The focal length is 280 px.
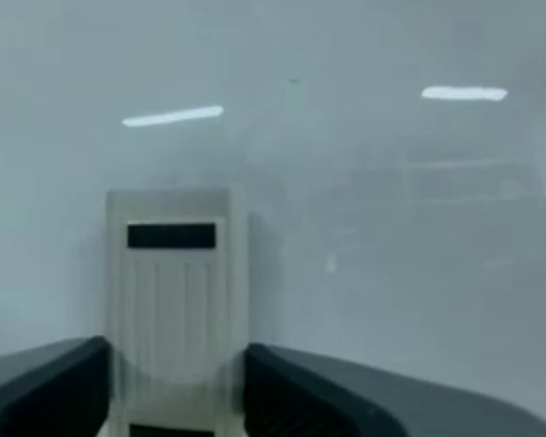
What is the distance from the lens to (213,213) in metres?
0.095

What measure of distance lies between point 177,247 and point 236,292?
0.024 m

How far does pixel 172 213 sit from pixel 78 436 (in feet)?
0.257

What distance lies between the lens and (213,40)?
141 millimetres

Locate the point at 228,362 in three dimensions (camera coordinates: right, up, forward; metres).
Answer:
(-0.012, -0.047, 0.089)

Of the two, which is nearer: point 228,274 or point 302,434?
point 302,434

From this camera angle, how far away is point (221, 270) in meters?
0.089

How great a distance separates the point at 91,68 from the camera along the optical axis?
133mm

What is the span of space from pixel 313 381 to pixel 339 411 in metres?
0.015

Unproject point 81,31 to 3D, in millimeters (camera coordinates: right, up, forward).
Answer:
(-117, 125, 133)

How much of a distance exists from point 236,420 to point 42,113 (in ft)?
0.636

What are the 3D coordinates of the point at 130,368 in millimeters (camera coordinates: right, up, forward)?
(-45, -53, 84)

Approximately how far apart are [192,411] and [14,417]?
65 millimetres

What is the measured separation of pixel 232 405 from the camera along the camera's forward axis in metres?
0.094

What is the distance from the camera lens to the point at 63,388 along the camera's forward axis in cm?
5.5

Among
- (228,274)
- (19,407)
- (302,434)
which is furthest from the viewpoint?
(228,274)

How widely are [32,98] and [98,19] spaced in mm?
70

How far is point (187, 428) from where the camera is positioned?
0.089 metres

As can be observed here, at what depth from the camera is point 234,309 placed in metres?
0.088

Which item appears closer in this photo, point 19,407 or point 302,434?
point 19,407

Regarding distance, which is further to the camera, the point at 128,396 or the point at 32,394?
the point at 128,396

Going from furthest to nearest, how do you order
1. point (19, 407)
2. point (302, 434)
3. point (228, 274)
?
point (228, 274)
point (302, 434)
point (19, 407)

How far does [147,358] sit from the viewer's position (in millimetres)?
85
